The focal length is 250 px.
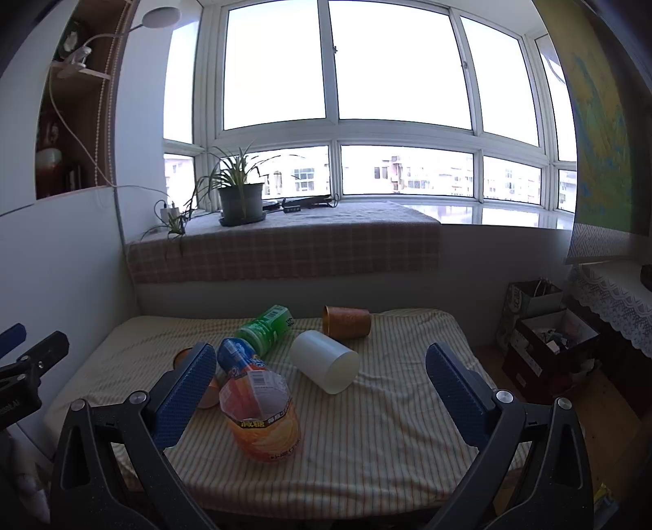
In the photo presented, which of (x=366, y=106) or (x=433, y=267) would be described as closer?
(x=433, y=267)

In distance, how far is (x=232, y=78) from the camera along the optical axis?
1047mm

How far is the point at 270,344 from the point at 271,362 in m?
0.033

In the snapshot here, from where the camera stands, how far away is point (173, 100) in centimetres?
84.3

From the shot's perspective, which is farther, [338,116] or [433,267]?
[338,116]

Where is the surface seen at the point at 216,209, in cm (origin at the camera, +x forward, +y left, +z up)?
(127.7, 58.2, 34.4)

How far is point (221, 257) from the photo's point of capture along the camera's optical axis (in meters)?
0.620

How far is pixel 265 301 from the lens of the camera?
65.4 centimetres

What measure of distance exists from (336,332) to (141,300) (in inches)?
26.06

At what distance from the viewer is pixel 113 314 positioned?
0.551 meters

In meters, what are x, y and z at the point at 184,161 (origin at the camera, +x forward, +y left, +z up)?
(1.058, 0.700, 0.564)

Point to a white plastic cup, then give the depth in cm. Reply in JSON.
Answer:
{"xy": [325, 361], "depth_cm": 32.6}

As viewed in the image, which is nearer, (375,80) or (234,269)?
(234,269)

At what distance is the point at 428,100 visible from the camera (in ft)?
3.663

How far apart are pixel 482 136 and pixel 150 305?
184.1 cm

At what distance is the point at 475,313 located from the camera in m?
0.679

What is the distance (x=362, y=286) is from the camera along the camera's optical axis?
0.640 meters

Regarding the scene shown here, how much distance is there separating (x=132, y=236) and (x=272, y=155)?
860 millimetres
